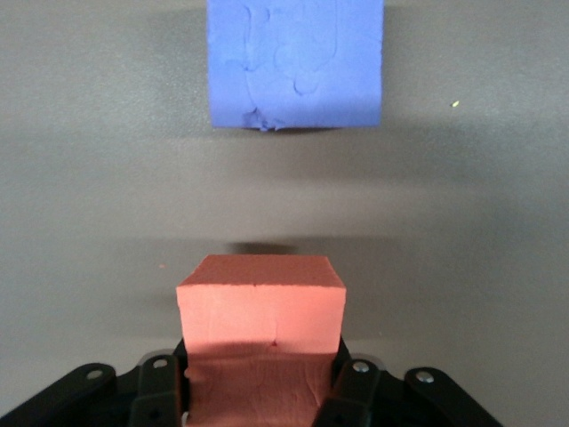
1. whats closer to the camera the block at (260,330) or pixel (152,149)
the block at (260,330)
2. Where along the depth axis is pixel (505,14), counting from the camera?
16 centimeters
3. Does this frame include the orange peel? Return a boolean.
false
